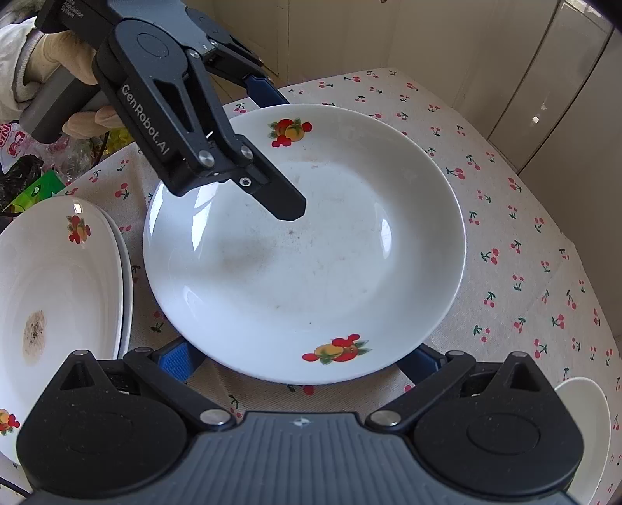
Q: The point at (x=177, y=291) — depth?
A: 13.9 cm
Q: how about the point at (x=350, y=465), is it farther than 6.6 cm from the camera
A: nope
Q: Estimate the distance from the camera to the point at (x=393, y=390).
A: 14.3 cm
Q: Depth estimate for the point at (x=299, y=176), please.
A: 19.5 cm
